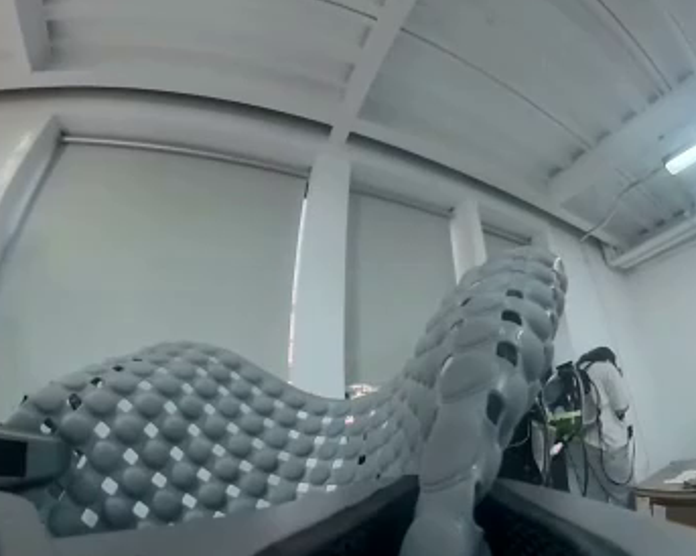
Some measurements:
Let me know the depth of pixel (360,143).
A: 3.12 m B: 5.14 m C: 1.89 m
C
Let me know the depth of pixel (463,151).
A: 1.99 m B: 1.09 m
A
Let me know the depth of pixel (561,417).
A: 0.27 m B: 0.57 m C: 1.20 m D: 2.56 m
C
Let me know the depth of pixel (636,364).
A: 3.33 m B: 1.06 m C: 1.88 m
C
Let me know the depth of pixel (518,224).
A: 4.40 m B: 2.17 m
B
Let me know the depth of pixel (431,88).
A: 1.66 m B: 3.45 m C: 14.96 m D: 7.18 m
A
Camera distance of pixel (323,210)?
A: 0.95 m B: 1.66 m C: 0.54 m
B
